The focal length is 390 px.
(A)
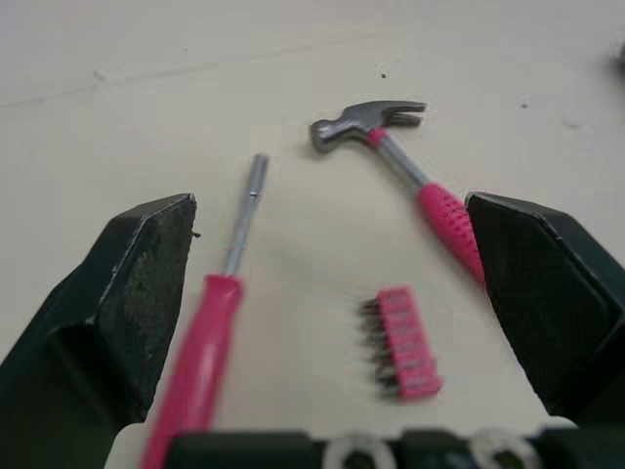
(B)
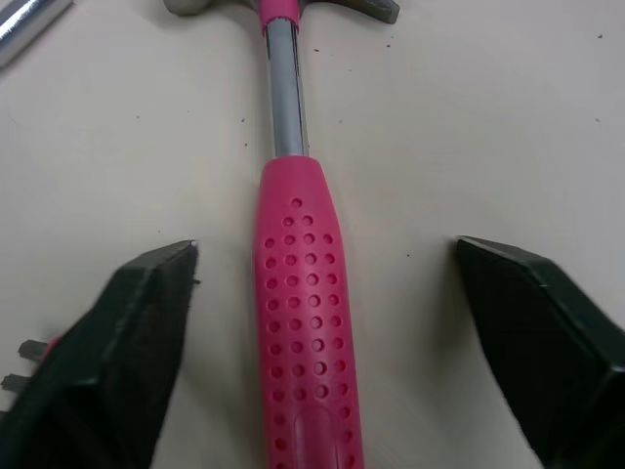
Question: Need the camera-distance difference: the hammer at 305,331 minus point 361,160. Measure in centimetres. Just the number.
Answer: -2.5

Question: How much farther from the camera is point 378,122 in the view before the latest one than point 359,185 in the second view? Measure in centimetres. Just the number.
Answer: 14.9

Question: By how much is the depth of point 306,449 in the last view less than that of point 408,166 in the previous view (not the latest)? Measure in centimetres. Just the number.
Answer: 15.5

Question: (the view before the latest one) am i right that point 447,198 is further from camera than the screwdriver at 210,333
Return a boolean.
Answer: True

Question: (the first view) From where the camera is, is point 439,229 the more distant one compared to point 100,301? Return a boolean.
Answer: True

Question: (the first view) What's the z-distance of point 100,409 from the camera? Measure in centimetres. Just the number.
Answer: 6.1

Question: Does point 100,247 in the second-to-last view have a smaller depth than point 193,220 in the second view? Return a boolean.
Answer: True

